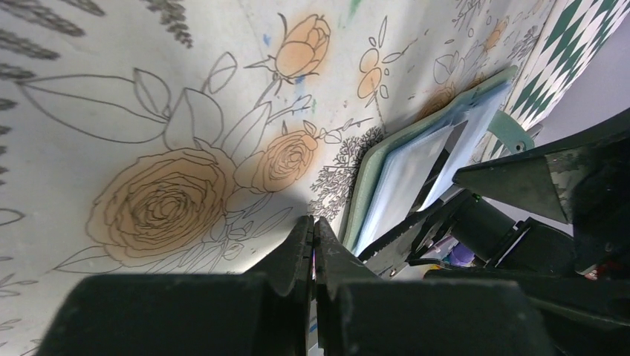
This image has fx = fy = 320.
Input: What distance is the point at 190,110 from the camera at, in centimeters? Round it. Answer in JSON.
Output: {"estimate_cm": 7}
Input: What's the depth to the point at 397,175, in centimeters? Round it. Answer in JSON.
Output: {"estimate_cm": 17}
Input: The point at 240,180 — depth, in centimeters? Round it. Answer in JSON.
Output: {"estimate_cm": 10}
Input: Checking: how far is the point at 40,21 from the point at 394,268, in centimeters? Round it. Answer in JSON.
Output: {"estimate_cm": 37}
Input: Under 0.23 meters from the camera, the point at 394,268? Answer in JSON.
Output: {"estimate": false}
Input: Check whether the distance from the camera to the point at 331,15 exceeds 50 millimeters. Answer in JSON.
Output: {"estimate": true}
